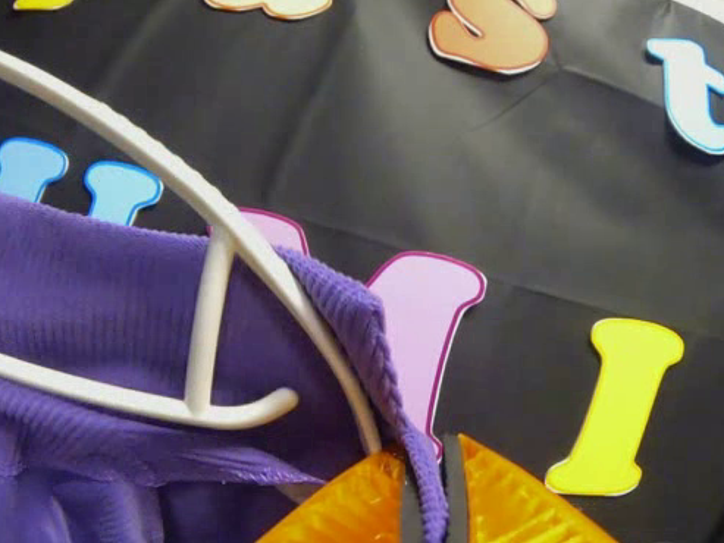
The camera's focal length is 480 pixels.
1. I need to know: is pixel (404, 131) nearer the camera than pixel (580, 542) is? (yes/no)
No.
2. Pixel (132, 192) and pixel (476, 485): which one is nearer to the camera?
Pixel (476, 485).
3. Please report the distance between the lens and pixel (660, 417). Use centimeters. Roughly is fine.
53 centimeters.
4. How far into the scene is pixel (41, 119), counting from the camera? Use centimeters. Roughly is fine.
58 centimeters.
